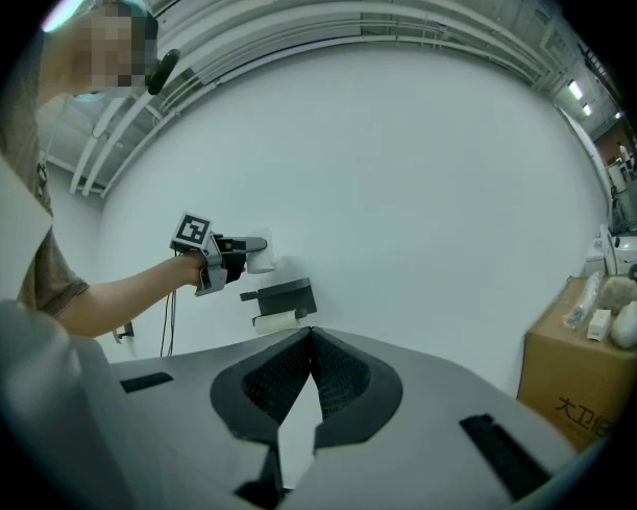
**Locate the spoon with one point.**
not in view

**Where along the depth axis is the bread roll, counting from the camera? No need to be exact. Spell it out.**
not in view

